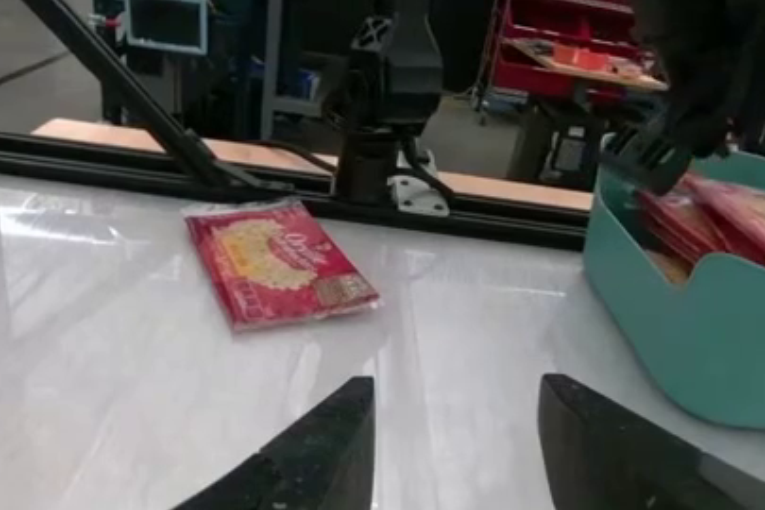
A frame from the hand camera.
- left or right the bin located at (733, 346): right
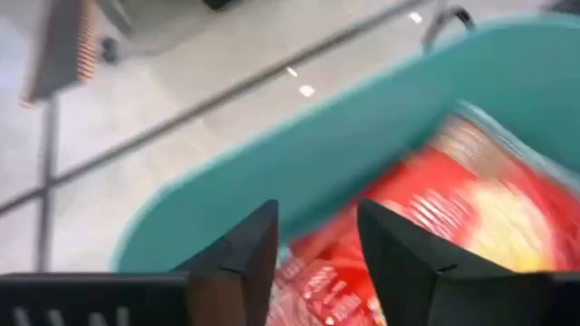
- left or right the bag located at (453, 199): right
